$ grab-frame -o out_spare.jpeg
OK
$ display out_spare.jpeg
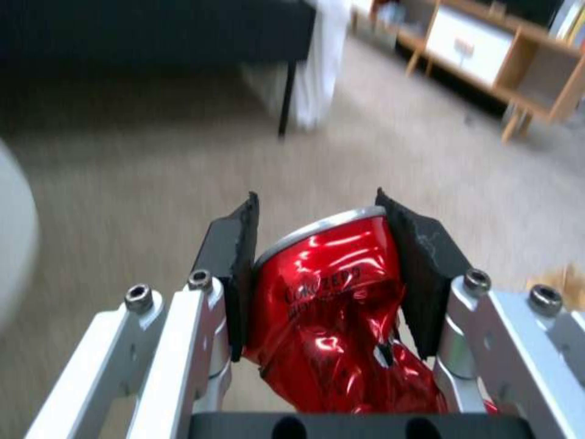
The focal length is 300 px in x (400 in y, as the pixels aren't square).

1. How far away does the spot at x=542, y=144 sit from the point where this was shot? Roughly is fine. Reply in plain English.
Approximately 1.71 m.
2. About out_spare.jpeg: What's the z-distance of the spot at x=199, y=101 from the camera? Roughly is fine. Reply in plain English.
Somewhere near 1.03 m.
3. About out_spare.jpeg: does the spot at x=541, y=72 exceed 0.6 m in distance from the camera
yep
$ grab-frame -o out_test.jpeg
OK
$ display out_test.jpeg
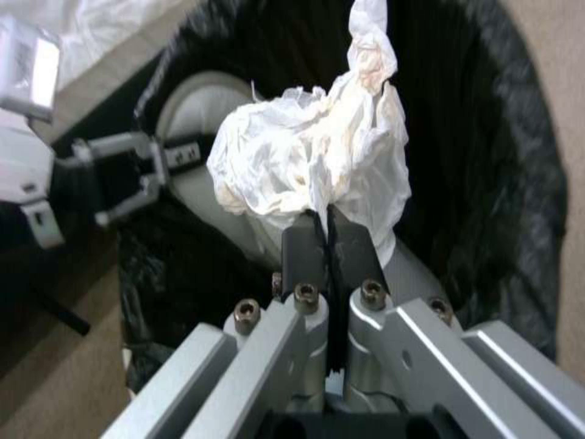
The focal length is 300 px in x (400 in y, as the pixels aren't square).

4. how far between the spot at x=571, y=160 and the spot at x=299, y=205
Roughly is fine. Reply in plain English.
About 0.72 m.
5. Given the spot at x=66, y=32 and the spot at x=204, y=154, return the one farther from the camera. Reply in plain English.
The spot at x=66, y=32, by depth.
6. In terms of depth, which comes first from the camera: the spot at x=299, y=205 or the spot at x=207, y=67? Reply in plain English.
The spot at x=299, y=205 is closer to the camera.
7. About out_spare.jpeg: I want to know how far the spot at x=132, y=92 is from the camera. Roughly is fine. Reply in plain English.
Roughly 0.96 m.
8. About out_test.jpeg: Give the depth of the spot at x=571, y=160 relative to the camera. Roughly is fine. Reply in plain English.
Somewhere near 0.59 m.
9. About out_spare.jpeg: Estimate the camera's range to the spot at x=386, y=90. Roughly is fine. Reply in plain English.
Close to 1.67 m.
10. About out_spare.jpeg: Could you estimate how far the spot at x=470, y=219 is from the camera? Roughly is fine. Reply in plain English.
Around 0.95 m.
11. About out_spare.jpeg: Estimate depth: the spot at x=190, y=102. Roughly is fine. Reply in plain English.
1.01 m.
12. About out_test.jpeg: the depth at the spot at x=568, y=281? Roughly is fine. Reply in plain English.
0.48 m from the camera.
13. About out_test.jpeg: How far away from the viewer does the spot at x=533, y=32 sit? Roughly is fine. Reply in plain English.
It's about 0.81 m away.
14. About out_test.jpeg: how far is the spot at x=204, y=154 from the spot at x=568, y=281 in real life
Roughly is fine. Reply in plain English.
Approximately 0.58 m.
